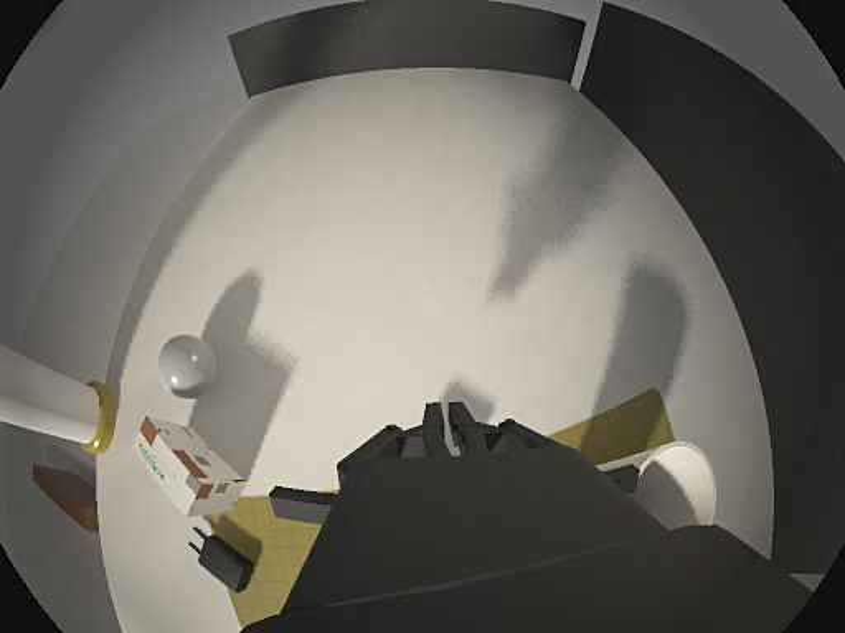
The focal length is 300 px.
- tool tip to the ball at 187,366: 19.9cm
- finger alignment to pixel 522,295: 7.9cm right and 7.0cm up
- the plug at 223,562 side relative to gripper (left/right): left
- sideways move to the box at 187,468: 16.8cm left
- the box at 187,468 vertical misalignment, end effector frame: 4.9cm down
